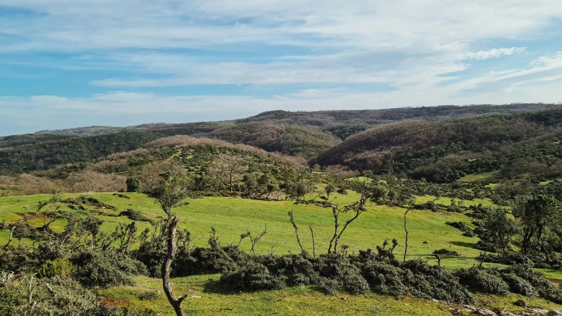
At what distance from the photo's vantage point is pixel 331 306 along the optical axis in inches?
513

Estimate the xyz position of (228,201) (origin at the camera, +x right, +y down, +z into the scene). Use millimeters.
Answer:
(-8902, 7494, 50438)

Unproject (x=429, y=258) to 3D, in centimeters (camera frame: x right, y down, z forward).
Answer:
(1458, 984, 2888)

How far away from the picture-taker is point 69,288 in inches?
377

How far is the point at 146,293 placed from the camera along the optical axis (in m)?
13.5

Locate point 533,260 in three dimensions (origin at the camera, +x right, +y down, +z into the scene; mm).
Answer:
(23906, 9706, 27938)

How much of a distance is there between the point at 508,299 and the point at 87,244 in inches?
1039

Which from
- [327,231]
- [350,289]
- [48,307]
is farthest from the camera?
[327,231]

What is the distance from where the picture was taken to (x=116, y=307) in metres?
10.8

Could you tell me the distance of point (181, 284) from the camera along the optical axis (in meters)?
16.7

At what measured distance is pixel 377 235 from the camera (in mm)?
40500

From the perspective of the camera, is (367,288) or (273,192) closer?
(367,288)

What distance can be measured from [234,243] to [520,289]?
22274 millimetres

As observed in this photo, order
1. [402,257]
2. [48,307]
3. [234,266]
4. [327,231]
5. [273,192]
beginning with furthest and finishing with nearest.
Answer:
[273,192] > [327,231] > [402,257] > [234,266] > [48,307]

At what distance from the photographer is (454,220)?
53.0 metres

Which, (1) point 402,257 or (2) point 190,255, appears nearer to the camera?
(2) point 190,255

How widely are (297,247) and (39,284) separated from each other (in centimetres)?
2193

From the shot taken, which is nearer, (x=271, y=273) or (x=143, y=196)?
(x=271, y=273)

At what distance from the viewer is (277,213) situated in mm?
47094

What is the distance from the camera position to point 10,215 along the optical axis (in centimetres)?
2819

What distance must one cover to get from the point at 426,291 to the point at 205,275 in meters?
12.9

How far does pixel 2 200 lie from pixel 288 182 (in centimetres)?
4683

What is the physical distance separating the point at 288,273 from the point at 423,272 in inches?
305
